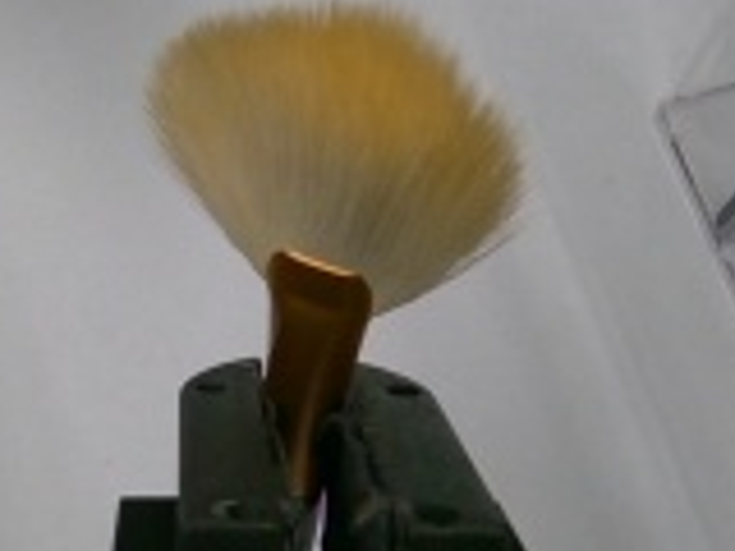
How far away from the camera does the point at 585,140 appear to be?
0.28 m

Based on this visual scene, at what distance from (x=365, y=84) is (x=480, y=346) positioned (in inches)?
6.32

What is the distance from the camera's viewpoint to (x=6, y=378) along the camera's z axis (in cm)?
24.1

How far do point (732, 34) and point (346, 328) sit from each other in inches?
7.42

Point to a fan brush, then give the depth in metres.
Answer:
(337, 163), 0.099 metres

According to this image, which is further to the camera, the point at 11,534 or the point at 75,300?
the point at 75,300

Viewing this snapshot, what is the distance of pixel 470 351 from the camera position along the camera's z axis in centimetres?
25.4

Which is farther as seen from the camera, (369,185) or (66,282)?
(66,282)

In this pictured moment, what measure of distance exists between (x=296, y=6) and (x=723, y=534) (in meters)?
0.18

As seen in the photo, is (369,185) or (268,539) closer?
(268,539)

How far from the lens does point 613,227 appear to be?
10.68 inches

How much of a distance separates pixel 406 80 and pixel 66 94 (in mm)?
197

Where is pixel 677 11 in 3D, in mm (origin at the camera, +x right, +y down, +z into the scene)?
(82, -71, 300)

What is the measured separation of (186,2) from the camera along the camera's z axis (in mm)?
290

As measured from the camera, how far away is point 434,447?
3.61 inches

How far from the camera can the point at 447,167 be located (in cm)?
10.1

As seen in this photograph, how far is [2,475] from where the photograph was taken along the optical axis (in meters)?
0.23

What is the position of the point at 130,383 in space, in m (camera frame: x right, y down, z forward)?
(-0.059, 0.027, 0.243)
